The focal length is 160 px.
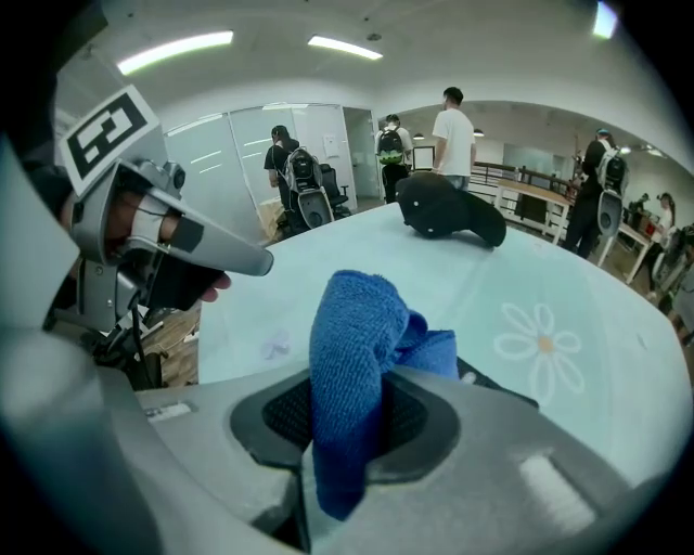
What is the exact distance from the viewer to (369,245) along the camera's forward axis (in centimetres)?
35.9

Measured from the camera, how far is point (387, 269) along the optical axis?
27.7 centimetres

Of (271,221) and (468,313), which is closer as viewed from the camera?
(468,313)

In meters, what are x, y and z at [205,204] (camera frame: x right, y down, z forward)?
(-2.264, -1.173, 1.956)

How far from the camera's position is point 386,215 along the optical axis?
0.532 m

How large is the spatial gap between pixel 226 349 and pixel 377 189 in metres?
4.423

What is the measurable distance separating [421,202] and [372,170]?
4130mm

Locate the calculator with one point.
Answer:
(496, 387)

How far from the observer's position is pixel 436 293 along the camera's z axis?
21.3 centimetres

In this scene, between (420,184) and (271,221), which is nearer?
(420,184)

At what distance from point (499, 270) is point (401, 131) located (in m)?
2.197

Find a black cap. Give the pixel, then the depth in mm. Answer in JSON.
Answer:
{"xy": [449, 216], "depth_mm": 267}

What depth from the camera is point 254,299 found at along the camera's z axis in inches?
10.37

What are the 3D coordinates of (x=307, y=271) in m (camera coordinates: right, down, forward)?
(-0.080, -0.013, 0.311)

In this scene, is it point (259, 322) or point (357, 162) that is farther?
point (357, 162)

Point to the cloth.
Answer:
(355, 357)

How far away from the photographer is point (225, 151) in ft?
5.749

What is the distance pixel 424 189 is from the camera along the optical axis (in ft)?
0.887

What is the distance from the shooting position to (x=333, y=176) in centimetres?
272.6

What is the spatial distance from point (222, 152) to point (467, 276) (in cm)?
324.0
